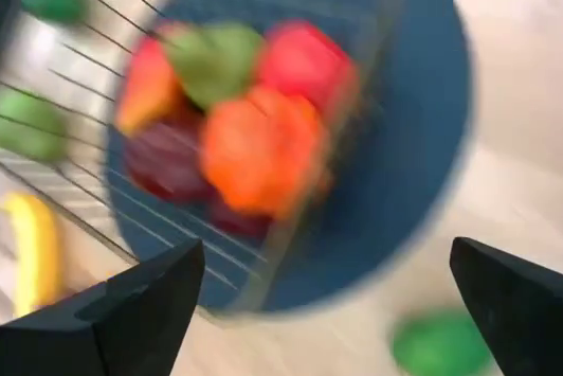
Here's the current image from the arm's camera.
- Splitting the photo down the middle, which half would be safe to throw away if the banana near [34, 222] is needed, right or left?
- Right
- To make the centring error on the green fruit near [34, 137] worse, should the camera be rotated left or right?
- Right
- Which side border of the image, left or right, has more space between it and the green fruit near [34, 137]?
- Right
